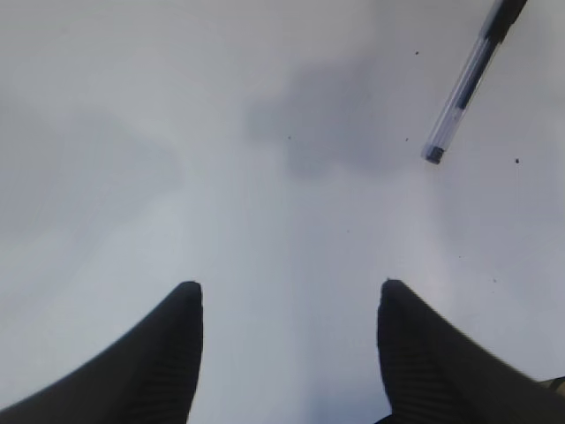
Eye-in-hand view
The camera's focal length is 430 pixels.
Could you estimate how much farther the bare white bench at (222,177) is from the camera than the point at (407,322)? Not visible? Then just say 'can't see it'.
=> 16.3 cm
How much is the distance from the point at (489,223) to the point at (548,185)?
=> 4.6 cm
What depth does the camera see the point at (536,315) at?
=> 28.5 cm
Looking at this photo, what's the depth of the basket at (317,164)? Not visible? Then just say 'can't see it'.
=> can't see it
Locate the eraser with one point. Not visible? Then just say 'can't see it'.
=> can't see it
